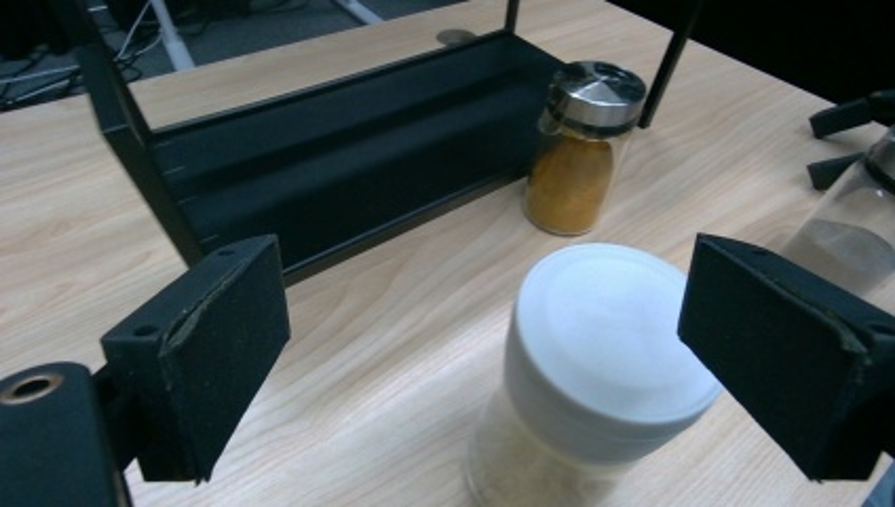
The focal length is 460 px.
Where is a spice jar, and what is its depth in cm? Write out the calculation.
Position in the image: (598, 91)
Opposite edges: (543, 229), (609, 64)
Size in the image = √((609 − 543)² + (229 − 64)²) = 178 px
Real size ≈ 10.9 cm
Distance from the camera = focal length × real size ÷ size in the image = 460 × 10.9 ÷ 178 = 28.2 cm
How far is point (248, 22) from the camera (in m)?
2.378
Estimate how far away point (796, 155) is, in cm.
40.3
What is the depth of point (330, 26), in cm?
243.2
